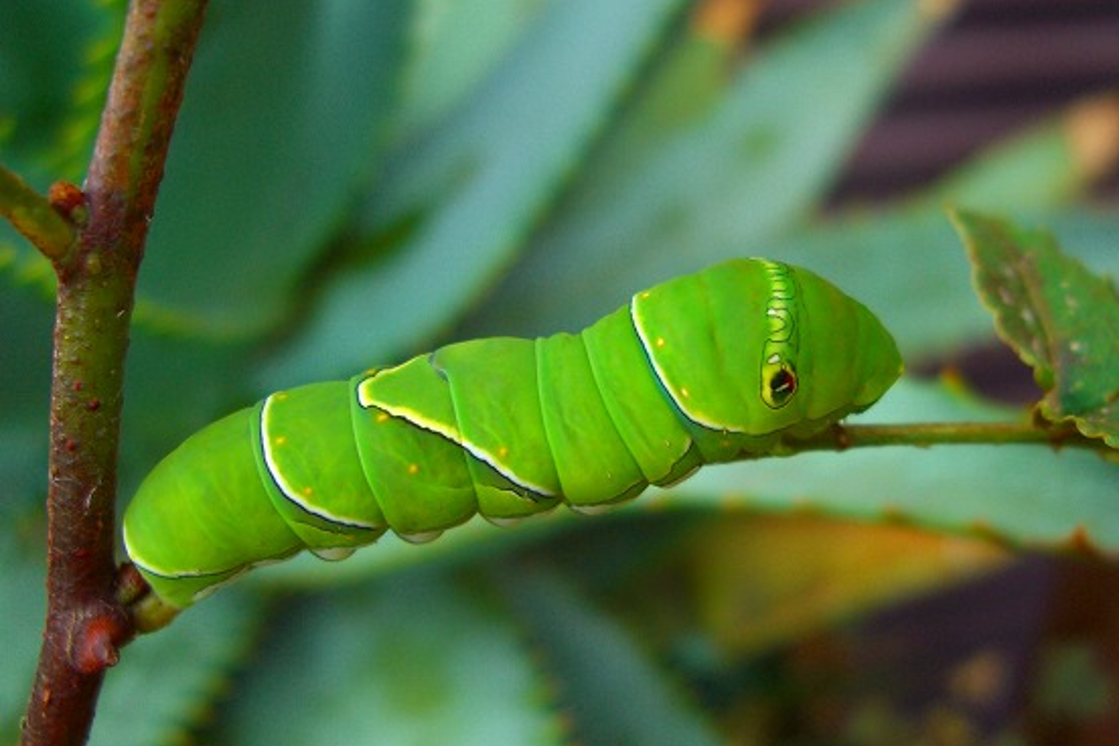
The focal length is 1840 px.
Operator: Looking at this photo, what's the depth of the plant stem located at [943, 434]?
a) 9.7 cm
b) 2.3 cm
c) 19.9 cm
d) 4.8 cm
Robot: a
Operator: Is it the case that pixel [155, 513] is closer to the camera than pixel [720, 491]?
a) Yes
b) No
Robot: a
Operator: The green leaf with holes located at [1051, 313] — depth?
a) 6.4 cm
b) 10.9 cm
c) 18.6 cm
Robot: b
